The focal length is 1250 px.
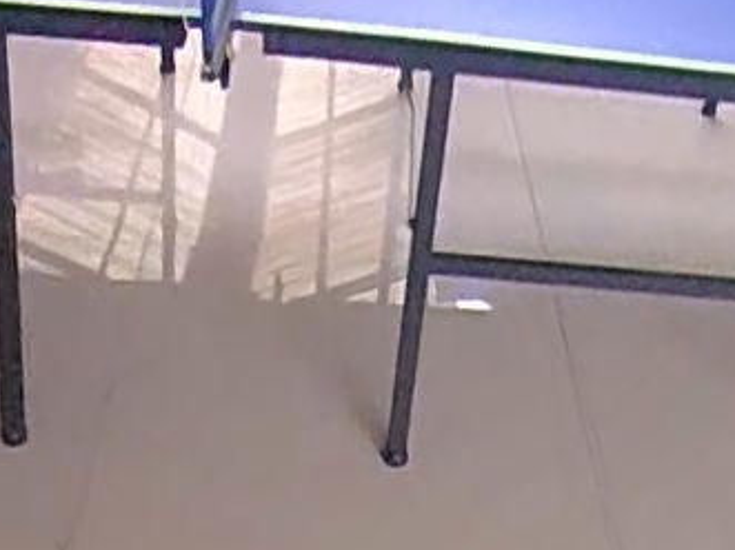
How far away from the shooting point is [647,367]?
1.727m

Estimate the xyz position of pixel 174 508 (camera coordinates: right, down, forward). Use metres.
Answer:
(-0.289, 0.352, 1.886)

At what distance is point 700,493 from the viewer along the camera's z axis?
169.8 centimetres

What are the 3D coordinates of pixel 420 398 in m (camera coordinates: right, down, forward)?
(0.076, 0.175, 1.771)

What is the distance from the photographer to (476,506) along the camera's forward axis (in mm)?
1770

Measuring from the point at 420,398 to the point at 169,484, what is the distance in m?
0.423

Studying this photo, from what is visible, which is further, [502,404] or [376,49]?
[502,404]

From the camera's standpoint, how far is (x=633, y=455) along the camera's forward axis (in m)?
1.717

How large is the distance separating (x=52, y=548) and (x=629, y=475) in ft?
2.711

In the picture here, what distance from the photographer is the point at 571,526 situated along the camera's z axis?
5.690 feet

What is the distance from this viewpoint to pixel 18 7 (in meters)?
1.198

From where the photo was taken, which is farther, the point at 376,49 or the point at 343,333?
the point at 343,333

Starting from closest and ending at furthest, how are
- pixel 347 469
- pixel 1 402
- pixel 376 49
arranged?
pixel 376 49 < pixel 1 402 < pixel 347 469

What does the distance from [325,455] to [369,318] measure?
24.3 centimetres

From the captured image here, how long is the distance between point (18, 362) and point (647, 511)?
0.869 metres

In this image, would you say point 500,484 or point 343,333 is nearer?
point 500,484

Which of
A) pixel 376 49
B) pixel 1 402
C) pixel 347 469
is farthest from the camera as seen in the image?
pixel 347 469

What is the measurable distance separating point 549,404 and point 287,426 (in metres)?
0.427

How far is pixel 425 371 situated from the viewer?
1.752 metres

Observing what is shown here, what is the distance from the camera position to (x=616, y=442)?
1.720 metres

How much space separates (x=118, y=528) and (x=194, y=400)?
0.786 feet

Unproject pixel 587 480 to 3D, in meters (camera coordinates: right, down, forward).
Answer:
(0.307, 0.286, 1.731)

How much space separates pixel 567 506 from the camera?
1.738 metres
